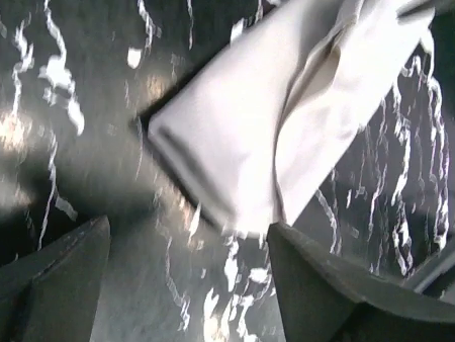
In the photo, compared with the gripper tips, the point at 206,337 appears lower.
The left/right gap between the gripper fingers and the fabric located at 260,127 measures 1.4 in to the right.
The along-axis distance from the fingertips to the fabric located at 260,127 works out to 2.4 in.
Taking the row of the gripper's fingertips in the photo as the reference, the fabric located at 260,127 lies above it.
